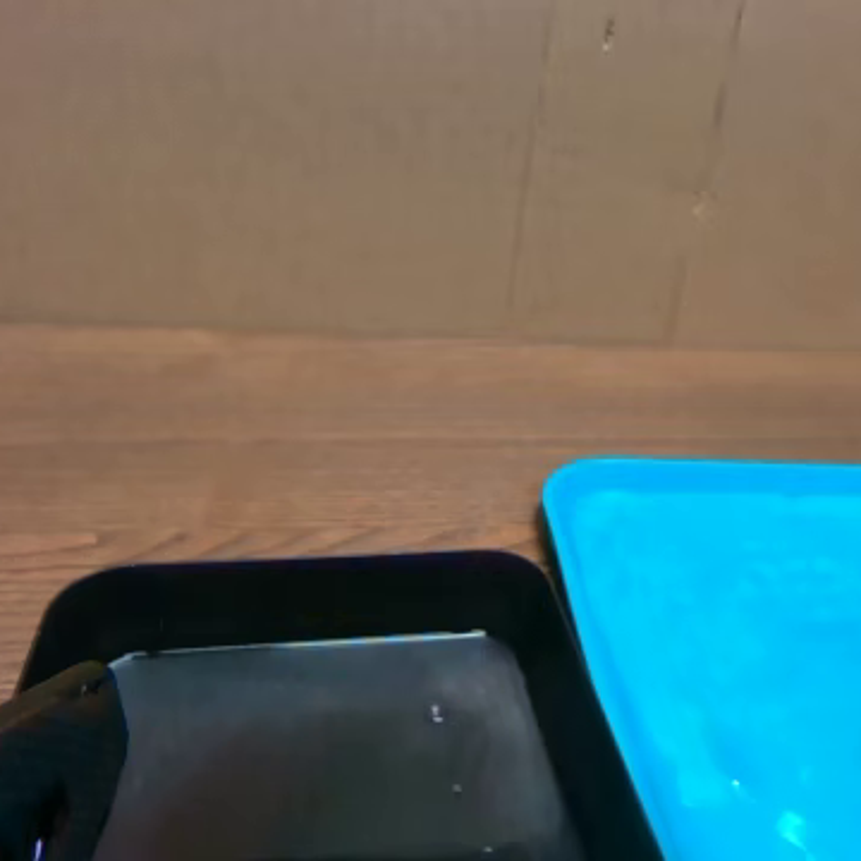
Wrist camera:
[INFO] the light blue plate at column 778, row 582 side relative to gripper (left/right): right
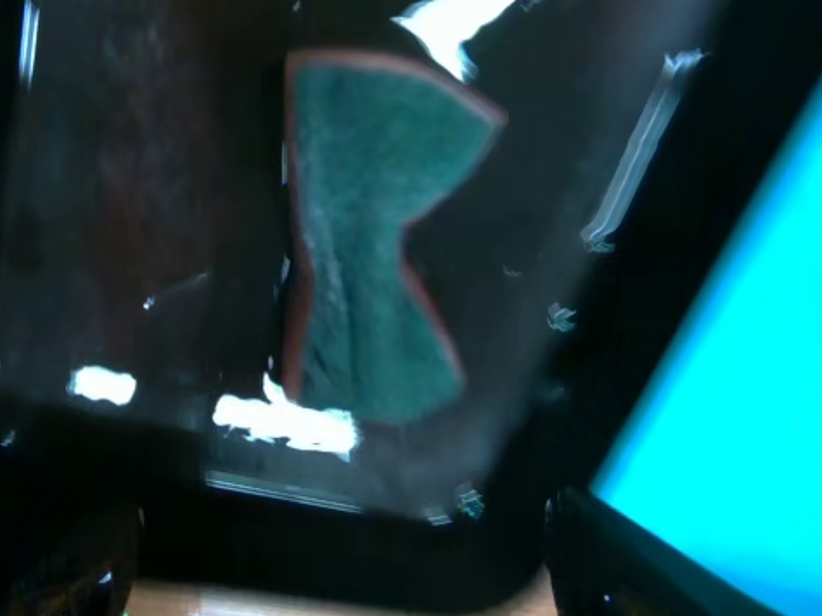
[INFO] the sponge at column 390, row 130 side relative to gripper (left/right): right
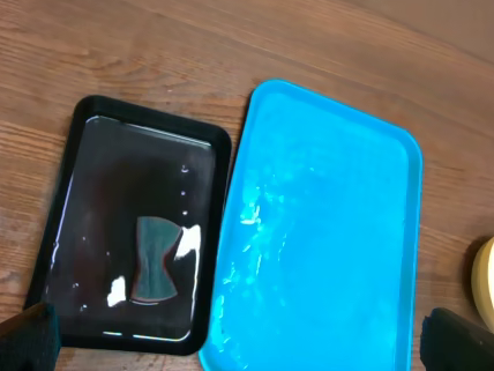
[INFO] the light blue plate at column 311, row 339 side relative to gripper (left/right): right
